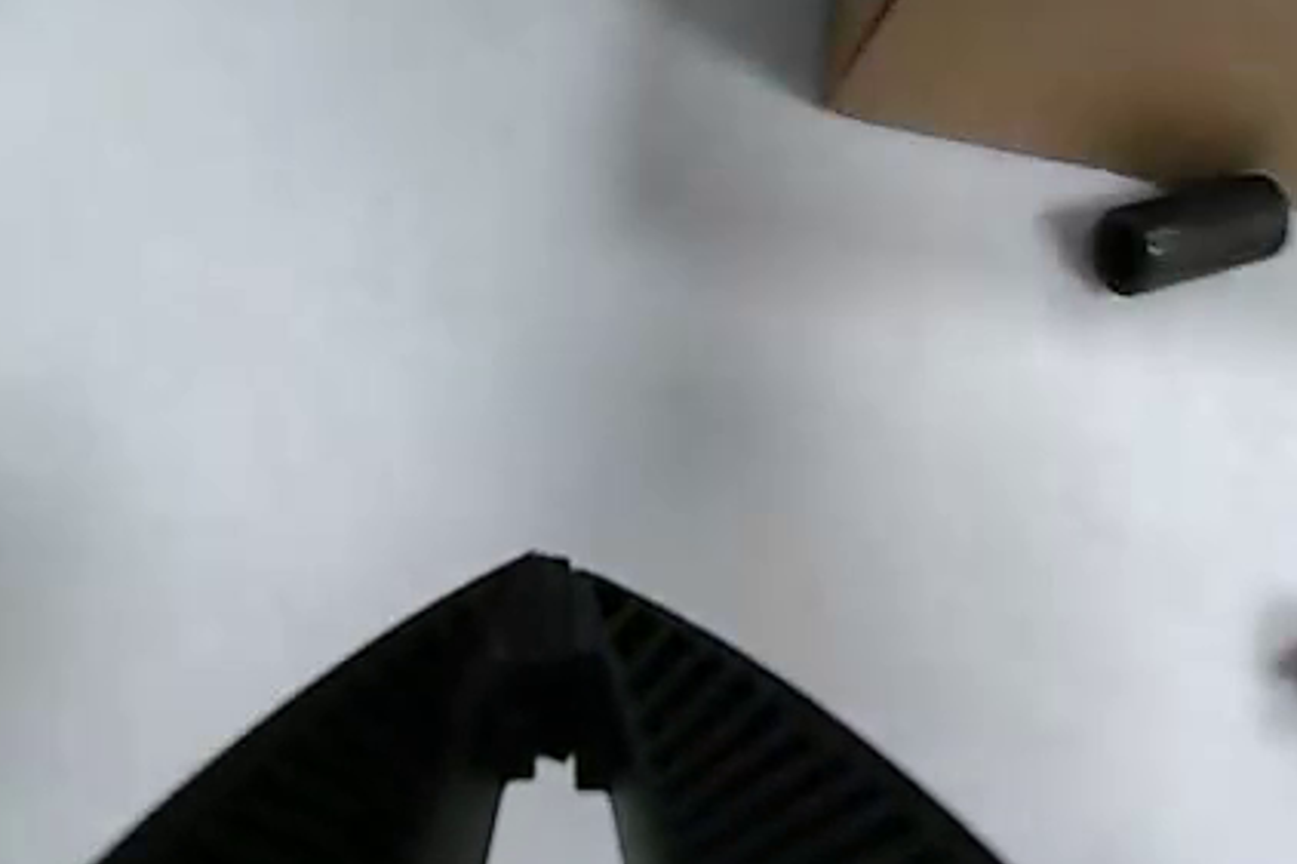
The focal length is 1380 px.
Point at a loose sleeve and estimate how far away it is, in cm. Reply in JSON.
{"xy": [1194, 229], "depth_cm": 25.9}
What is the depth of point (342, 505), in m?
0.222
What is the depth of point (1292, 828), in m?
0.235
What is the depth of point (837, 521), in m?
0.238
